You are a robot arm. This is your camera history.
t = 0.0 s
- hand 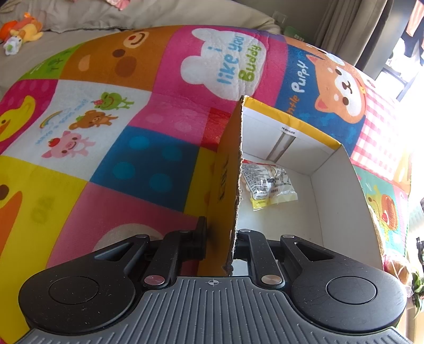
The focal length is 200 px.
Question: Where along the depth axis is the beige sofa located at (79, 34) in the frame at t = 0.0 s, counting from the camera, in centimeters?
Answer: 60.1 cm

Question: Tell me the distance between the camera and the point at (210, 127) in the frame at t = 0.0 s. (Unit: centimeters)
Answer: 27.4 cm

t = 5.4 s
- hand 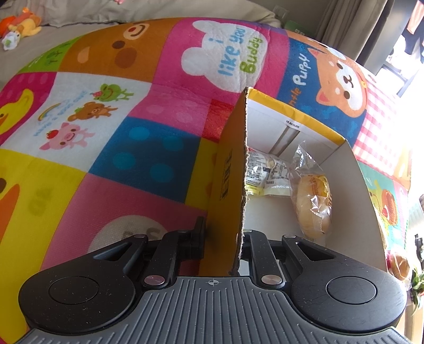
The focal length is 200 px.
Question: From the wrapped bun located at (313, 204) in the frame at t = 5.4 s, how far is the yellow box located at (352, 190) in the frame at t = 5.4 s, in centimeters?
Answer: 5.8 cm

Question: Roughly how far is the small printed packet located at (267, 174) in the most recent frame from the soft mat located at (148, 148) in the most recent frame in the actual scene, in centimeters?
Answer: 13.1 cm

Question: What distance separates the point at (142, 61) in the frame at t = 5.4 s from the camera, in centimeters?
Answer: 26.1 cm

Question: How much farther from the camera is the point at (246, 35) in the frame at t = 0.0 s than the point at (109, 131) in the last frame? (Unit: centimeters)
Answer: 8.5 cm

